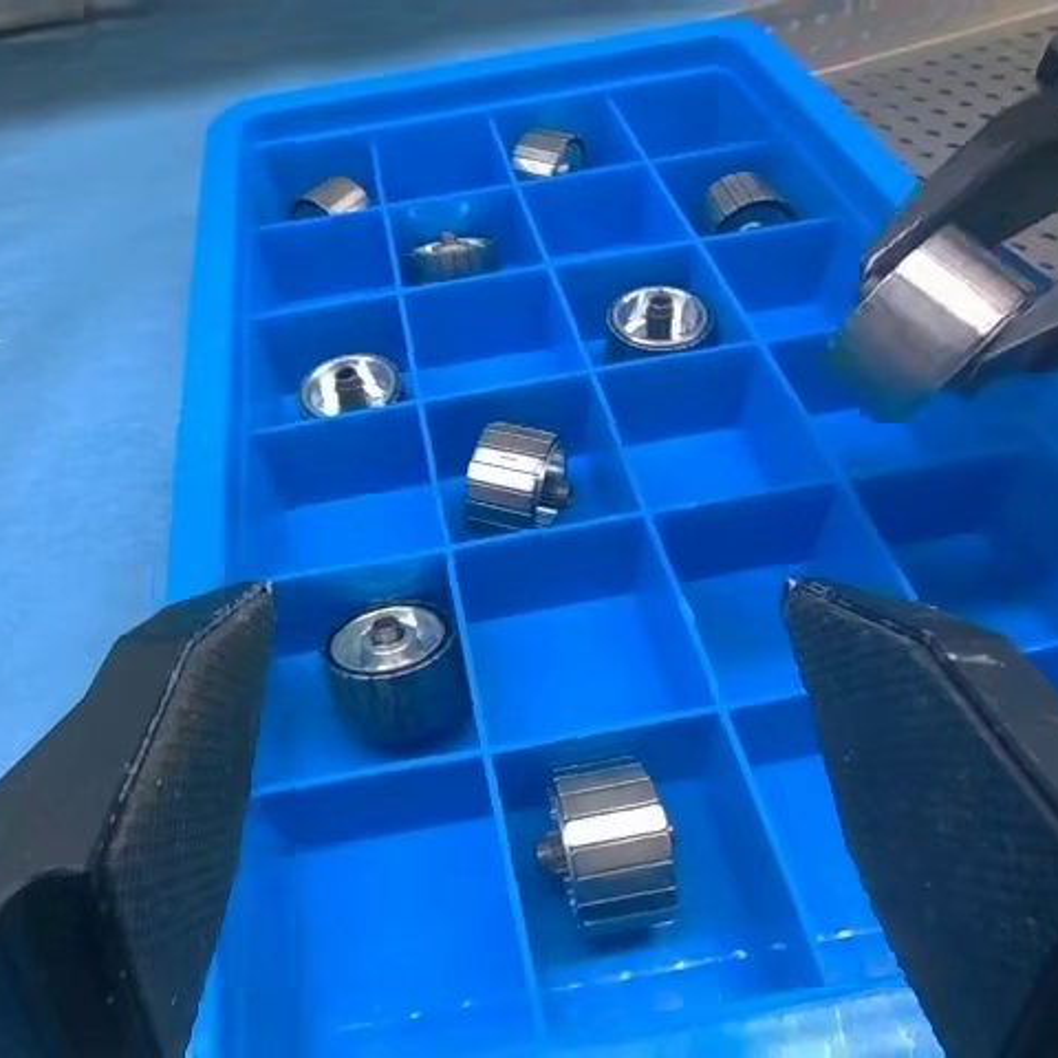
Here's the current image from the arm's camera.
Width-wise, the unmarked metal roller located at <400, 693> comes in at 3.2 cm.
